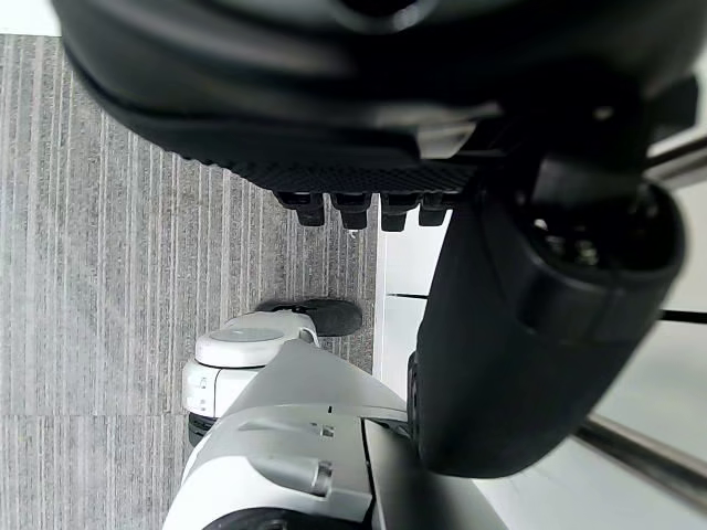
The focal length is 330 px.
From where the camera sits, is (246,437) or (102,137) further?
(102,137)

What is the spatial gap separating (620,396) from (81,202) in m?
0.747

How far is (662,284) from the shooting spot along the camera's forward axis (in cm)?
4.1

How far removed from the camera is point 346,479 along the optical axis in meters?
0.091

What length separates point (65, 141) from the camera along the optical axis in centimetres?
55.1

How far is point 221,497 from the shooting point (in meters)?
0.092

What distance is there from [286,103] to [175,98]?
0.053ft

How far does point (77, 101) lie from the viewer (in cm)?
55.2

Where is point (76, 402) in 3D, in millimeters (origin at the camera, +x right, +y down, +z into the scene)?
(-505, 211, 564)

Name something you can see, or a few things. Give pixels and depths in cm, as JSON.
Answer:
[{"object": "grey carpet floor", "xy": [111, 275], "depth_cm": 56.6}]

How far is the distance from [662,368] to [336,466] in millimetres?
107

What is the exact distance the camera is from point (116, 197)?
0.565 m

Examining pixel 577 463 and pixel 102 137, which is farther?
pixel 102 137

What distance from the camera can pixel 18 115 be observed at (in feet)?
1.768

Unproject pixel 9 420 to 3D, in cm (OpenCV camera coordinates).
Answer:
(-61.8, 24.0, 54.8)

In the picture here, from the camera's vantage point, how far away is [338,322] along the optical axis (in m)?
0.587

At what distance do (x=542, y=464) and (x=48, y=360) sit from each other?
74.7cm

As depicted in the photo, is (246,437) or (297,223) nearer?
(246,437)
